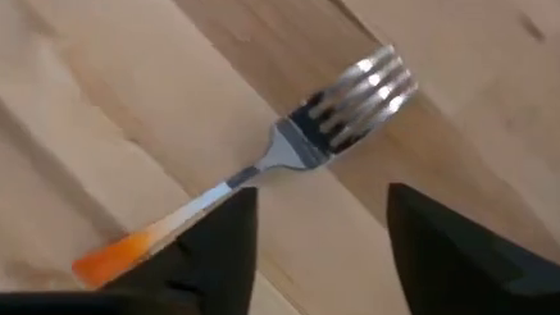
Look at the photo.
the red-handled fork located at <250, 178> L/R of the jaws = left
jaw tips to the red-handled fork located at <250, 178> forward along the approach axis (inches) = 2.1
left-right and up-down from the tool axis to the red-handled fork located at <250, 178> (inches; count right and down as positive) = [-0.9, 0.8]
